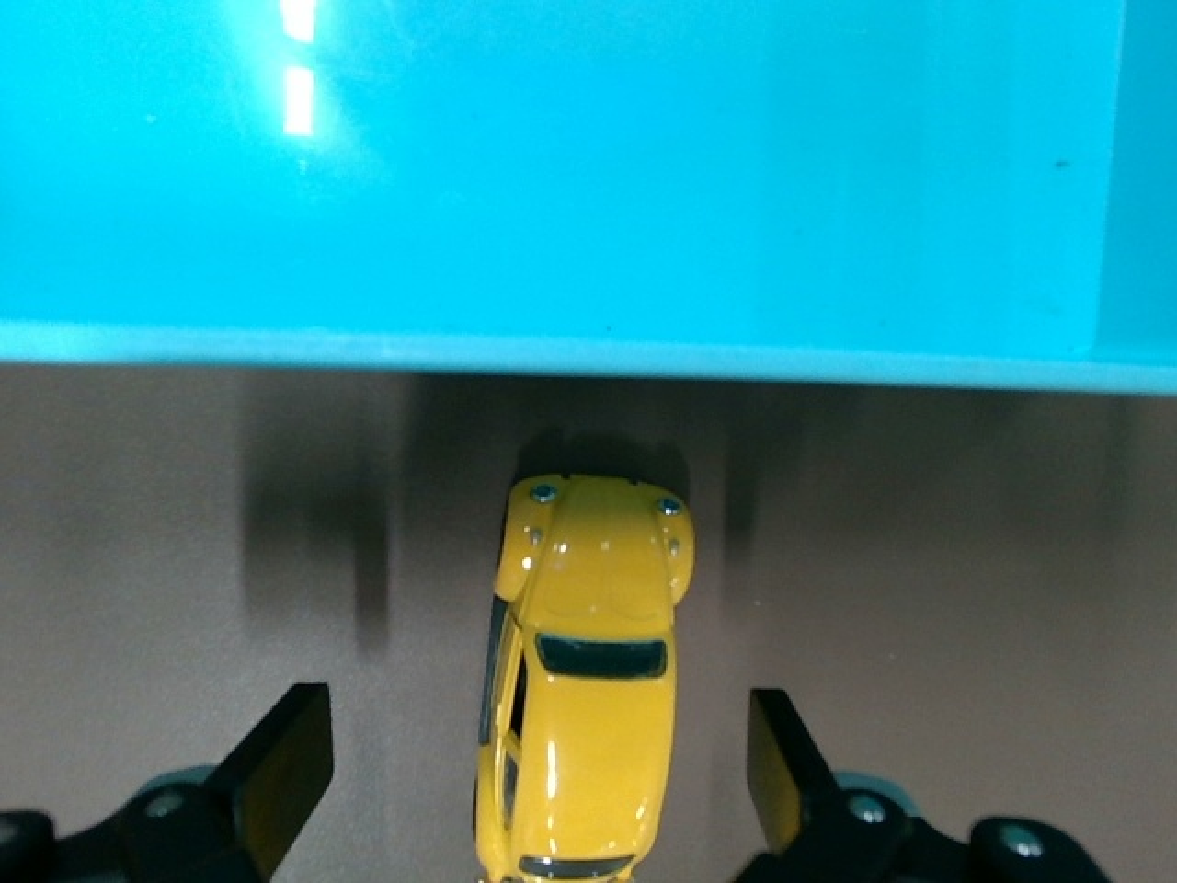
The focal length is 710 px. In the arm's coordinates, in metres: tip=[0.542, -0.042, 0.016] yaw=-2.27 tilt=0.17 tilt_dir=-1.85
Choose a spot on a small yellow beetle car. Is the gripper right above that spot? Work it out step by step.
Small yellow beetle car: at (580, 690)
Spot straight below the gripper: (545, 703)
Error right in the picture ≈ 0.007 m
Error up in the picture ≈ 0.004 m
Picture right, in the arm's axes = (cos(yaw), sin(yaw)) = (cos(-2.27), sin(-2.27)) = (-0.644, -0.765)
Picture up, in the arm's axes = (-sin(yaw), cos(yaw)) = (0.765, -0.644)
Move = error right * picture right + error up * picture up = 0.007 * (-0.644, -0.765) + 0.004 * (0.765, -0.644) = (-0.001, -0.008) m
New position = tip + move = (0.542, -0.042) + (-0.001, -0.008) = (0.541, -0.050) m
Length of the move = sqrt((-0.001)^2 + (-0.008)^2) = 0.008 m
Lined up (within 0.02 m)? 0.008 < 0.02, so yes
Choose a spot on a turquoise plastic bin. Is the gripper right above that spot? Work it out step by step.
Turquoise plastic bin: at (554, 184)
Spot straight below the gripper: (545, 703)
Error right in the picture ≈ 0.007 m
Error up in the picture ≈ 0.126 m
Picture right, in the arm's axes = (cos(yaw), sin(yaw)) = (cos(-2.27), sin(-2.27)) = (-0.644, -0.765)
Picture up, in the arm's axes = (-sin(yaw), cos(yaw)) = (0.765, -0.644)
Move = error right * picture right + error up * picture up = 0.007 * (-0.644, -0.765) + 0.126 * (0.765, -0.644) = (0.092, -0.086) m
New position = tip + move = (0.542, -0.042) + (0.092, -0.086) = (0.634, -0.128) m
Length of the move = sqrt(0.092^2 + (-0.086)^2) = 0.126 m
Lined up (within 0.02 m)? 0.126 >= 0.02, so no
